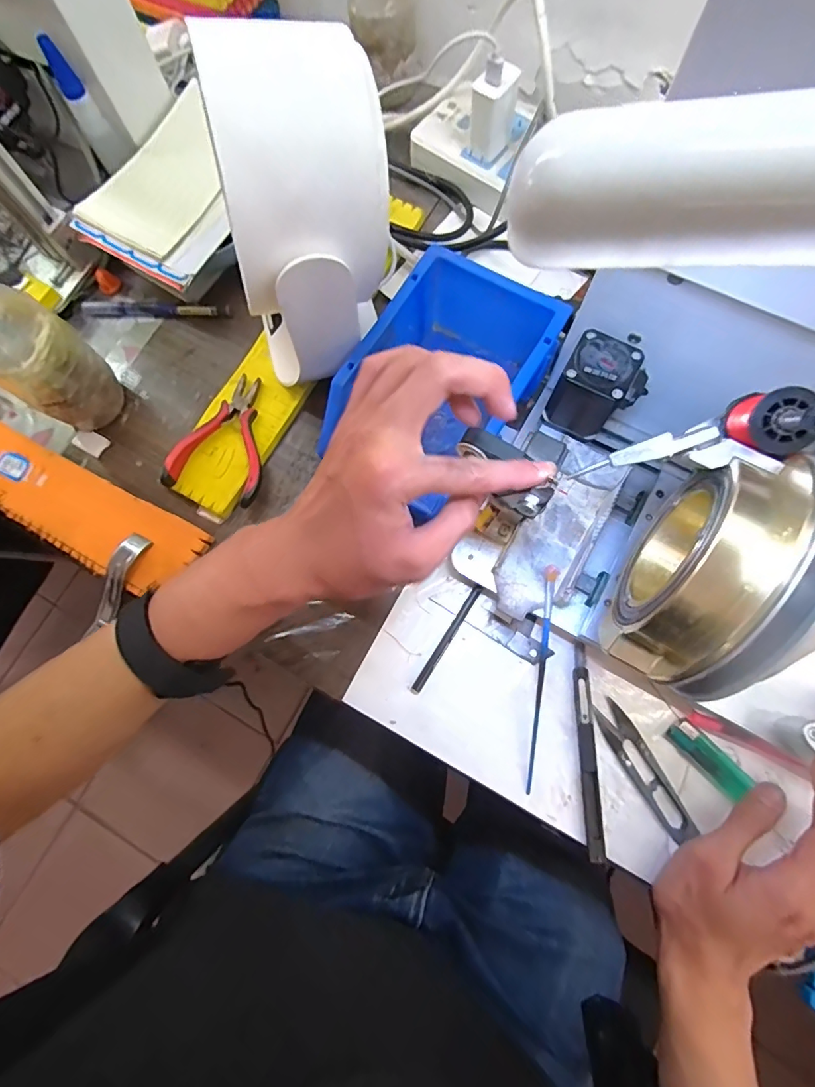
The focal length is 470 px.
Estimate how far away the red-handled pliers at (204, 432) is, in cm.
40.0
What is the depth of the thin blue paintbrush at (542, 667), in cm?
35.2
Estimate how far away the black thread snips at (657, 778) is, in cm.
34.3
